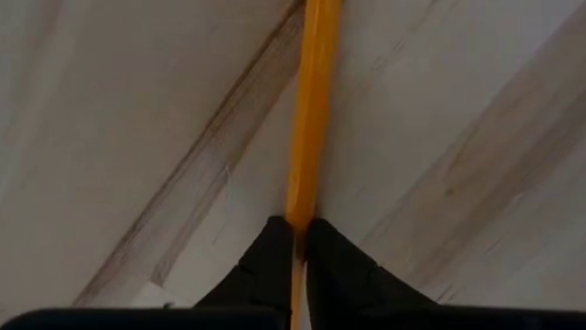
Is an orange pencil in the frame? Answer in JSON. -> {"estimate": true}
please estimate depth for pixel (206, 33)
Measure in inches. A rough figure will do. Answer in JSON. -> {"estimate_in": 3}
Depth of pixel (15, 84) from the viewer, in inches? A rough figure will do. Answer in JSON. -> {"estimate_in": 3}
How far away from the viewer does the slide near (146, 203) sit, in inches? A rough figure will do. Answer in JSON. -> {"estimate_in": null}
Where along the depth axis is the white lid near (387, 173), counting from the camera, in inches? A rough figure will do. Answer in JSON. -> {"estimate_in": null}
